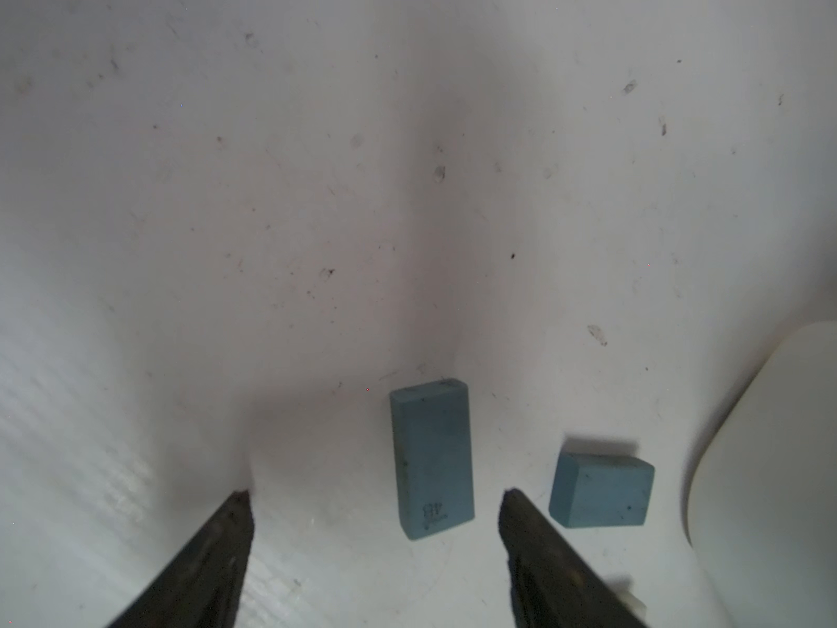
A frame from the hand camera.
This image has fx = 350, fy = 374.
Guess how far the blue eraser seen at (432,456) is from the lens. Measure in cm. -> approx. 11.2cm
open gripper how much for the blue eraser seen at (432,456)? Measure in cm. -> approx. 2.6cm
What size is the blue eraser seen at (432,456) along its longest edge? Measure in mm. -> approx. 46mm
